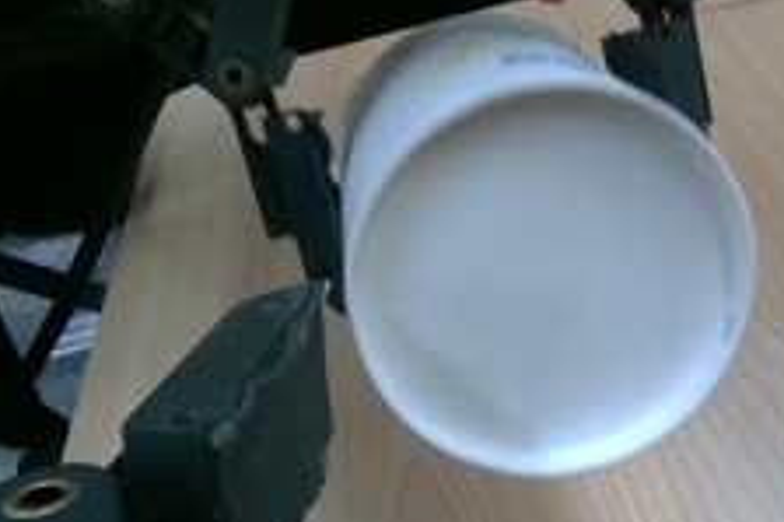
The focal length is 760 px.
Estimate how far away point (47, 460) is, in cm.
32.4
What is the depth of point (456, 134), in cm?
9.5
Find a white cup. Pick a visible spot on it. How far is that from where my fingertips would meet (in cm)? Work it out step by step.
Where the fingertips would meet: at (566, 338), depth: about 11.2 cm
White cup: at (551, 261), depth: about 10.2 cm
Ahead = object depth - fingertip depth = 10.2 - 11.2 = -1.0 cm
Right of the fingertips: about -0.3 cm
Down from the fingertips: about -1.1 cm
Distance = sqrt(ahead^2 + right^2 + down^2) = sqrt((-1.0)^2 + (-0.3)^2 + (-1.1)^2) = 1.5 cm
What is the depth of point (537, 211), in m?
0.10
